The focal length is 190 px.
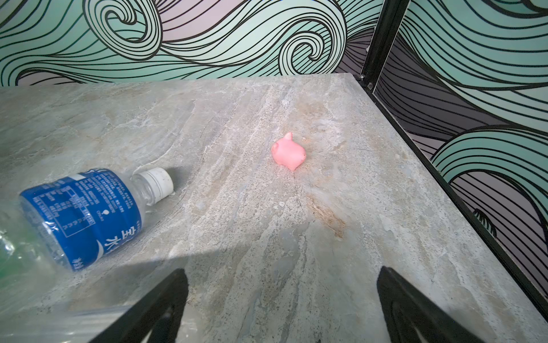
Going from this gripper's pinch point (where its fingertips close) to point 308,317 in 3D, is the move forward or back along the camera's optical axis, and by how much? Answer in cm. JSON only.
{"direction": "forward", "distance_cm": 5.4}

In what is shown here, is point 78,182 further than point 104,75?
No

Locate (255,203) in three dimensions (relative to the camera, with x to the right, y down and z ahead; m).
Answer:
(-0.028, 0.035, 0.209)

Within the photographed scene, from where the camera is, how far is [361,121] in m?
0.308

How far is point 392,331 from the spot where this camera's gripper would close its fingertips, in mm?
52

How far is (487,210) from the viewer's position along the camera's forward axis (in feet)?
0.835

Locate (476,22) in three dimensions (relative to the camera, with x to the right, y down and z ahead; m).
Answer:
(0.250, -0.176, 0.247)

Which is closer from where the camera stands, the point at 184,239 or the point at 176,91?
the point at 184,239

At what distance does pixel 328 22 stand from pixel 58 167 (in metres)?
0.467

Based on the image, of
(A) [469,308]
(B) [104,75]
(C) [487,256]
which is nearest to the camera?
(A) [469,308]

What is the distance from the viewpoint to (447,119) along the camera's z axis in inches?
11.60

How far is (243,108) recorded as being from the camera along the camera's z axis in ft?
1.051

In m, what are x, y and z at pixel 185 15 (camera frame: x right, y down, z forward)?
(-0.168, -0.251, 0.337)

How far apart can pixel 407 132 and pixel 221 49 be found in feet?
1.288

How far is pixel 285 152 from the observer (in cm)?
22.7

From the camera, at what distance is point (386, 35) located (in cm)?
38.4

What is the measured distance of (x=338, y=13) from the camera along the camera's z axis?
0.368 m

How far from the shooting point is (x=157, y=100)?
0.325 meters

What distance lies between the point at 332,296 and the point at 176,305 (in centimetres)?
12.0

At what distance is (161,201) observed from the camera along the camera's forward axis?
0.207 meters

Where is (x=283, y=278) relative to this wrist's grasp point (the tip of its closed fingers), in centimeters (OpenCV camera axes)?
(0.3, 3.7, 7.0)

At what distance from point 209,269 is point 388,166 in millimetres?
233

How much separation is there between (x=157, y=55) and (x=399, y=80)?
0.469 m

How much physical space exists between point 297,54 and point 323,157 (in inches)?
10.15

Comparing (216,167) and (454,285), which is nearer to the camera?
(454,285)

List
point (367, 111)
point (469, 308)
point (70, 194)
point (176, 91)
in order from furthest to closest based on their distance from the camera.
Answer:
point (176, 91) → point (367, 111) → point (469, 308) → point (70, 194)

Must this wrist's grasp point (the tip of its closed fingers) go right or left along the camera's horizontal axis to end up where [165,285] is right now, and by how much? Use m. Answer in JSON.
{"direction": "left", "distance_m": 0.047}
